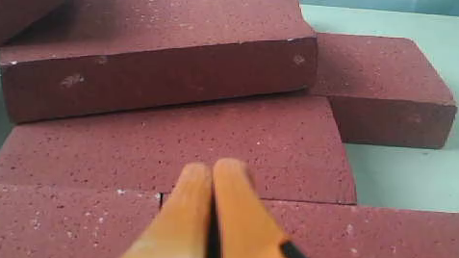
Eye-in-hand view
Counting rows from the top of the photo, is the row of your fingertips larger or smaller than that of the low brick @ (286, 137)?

Larger.

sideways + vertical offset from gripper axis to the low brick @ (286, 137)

Right 5.4 cm / down 9.5 cm.

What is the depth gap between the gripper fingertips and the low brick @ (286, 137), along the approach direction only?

20.7 cm.

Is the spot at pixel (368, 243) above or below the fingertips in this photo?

Below.

